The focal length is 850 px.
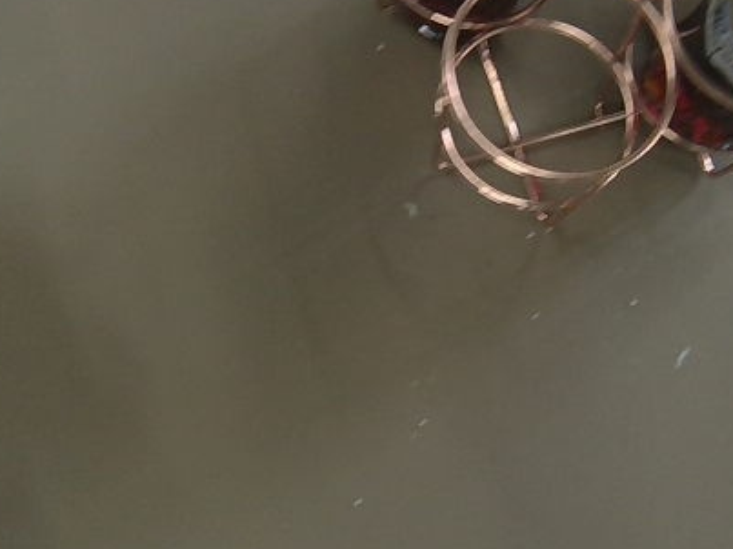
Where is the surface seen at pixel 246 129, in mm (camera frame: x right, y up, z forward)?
(-58, 70, 412)

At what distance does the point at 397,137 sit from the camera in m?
0.410

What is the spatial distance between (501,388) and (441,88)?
5.84 inches

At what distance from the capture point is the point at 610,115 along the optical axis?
407 millimetres

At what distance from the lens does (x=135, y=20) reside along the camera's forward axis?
1.373 feet

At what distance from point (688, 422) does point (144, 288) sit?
0.264 metres

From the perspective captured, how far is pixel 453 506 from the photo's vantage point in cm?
39.3

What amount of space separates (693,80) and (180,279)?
246 millimetres

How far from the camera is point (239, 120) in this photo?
1.354ft

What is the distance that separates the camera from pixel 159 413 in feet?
1.316

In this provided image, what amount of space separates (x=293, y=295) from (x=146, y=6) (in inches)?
6.35

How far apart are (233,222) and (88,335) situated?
8.5 cm

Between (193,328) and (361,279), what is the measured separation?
0.082 metres

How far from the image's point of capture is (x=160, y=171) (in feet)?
1.350

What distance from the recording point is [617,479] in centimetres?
39.2

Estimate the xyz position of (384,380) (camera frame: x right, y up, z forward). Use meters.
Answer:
(0.009, -0.050, 0.400)

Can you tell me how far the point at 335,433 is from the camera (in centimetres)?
39.8

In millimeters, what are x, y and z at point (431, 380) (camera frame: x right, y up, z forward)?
(31, -50, 399)
